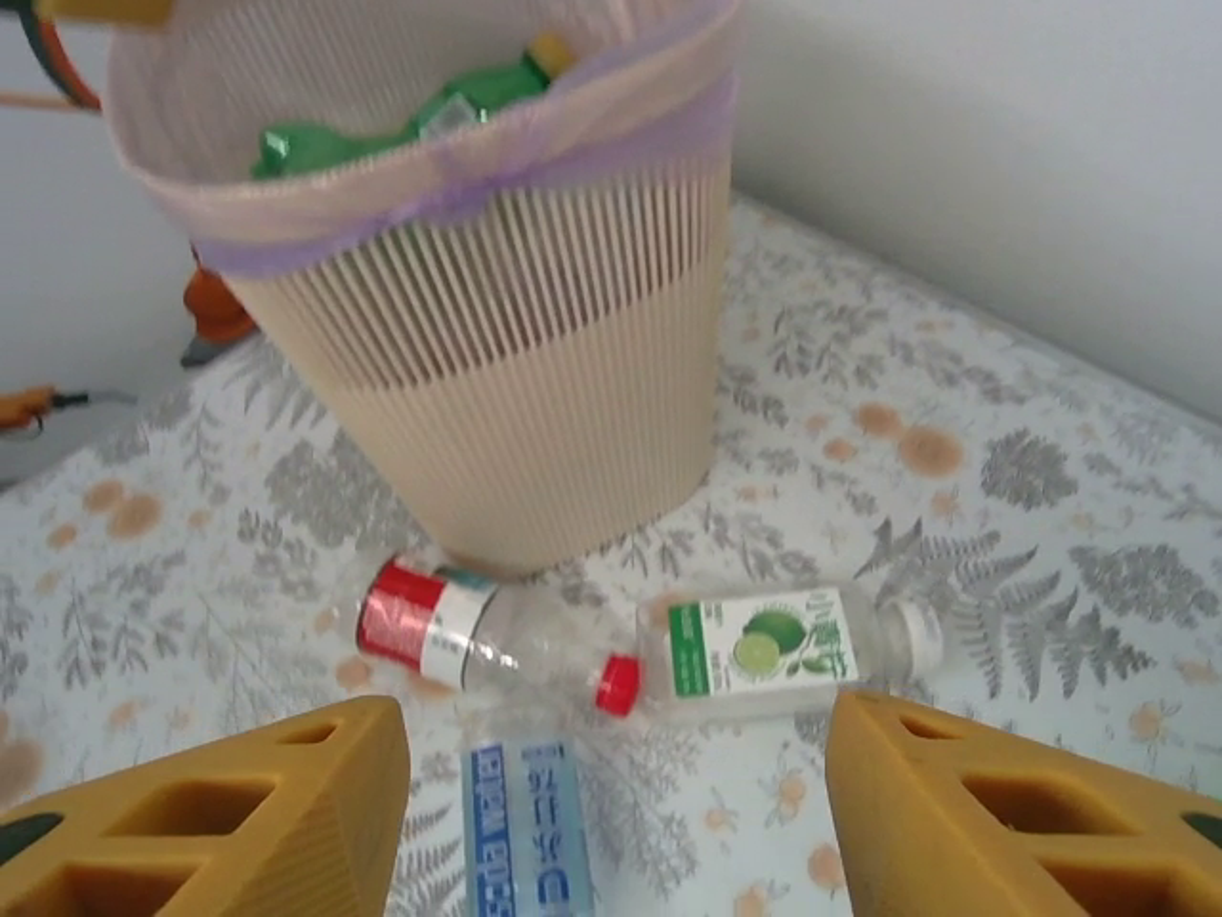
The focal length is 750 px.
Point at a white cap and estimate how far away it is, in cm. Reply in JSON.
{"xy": [923, 625], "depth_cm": 38.7}
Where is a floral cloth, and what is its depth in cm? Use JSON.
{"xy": [909, 447], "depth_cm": 50.3}
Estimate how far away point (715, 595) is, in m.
0.46
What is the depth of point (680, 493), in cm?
48.6
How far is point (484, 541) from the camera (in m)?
0.44
